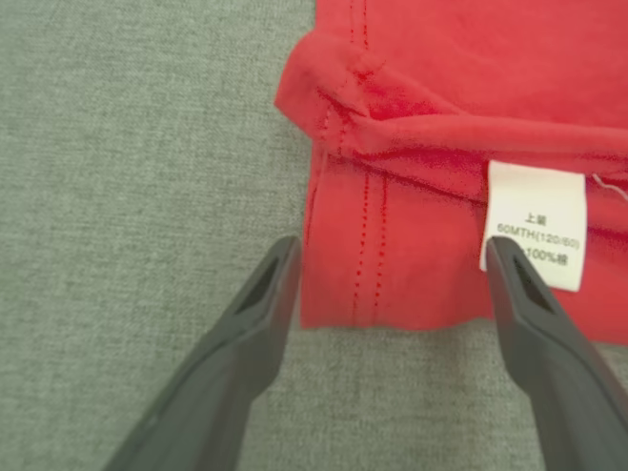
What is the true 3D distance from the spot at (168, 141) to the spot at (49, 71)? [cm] ~4.6cm
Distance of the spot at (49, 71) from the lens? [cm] ~14.8cm
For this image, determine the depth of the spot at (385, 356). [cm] ~11.5cm
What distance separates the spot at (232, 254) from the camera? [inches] ~4.9in
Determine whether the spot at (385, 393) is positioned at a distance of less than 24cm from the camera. Yes
